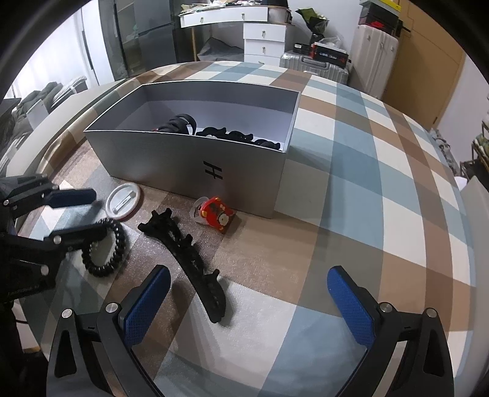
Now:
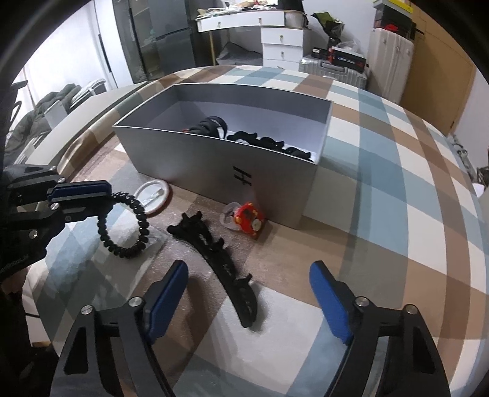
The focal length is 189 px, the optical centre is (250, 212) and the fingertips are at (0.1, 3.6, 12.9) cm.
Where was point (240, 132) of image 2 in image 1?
[208, 128]
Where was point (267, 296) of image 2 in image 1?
[235, 291]
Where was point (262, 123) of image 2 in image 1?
[232, 118]
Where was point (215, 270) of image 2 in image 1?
[184, 267]
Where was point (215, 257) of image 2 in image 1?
[183, 253]
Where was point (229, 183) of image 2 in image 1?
[200, 179]
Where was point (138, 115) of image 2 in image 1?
[108, 119]
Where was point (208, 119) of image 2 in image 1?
[177, 117]
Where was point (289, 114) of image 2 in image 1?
[260, 107]
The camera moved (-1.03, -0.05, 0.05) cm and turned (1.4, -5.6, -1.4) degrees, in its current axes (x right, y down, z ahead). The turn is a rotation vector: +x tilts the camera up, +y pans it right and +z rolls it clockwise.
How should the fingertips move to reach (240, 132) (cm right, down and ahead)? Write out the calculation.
Same point in image 1: (208, 128)
Lens distortion: small
Corrected for the turn = (208, 128) rotated by (-1.4, 5.6, 1.4) degrees = (229, 134)
Parallax in x = 229 - 240 = -11 px
Pixels from centre = 229 - 250 = -21 px
Depth = (focal length × move right - pixels from centre × move ahead) / parallax = (189 × (-1.03) - (-21) × 0.05) / (-11) = (-194.67 - (-1.05)) / (-11) = -193.62 / (-11) = 17.6 cm
Right of the camera ≈ -1.0 cm
Down from the camera ≈ -8.0 cm
From the fingertips = (right, down, depth) - fingertips = (-1.0, -8.0, 17.6) - (0.1, 3.6, 12.9) = (-1.1, -11.6, 4.7) cm
Is that point where the fingertips would close? no
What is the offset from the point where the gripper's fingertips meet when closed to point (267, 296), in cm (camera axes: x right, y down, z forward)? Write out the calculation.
Same point in image 1: (235, 291)
Lens distortion: too large to triangulate
Estimated depth ≈ 11.2 cm
Right of the camera ≈ 1.1 cm
Down from the camera ≈ 5.4 cm
From the fingertips = (right, down, depth) - fingertips = (1.1, 5.4, 11.2) - (0.1, 3.6, 12.9) = (1.0, 1.8, -1.7) cm
Is that point where the fingertips would close? maybe
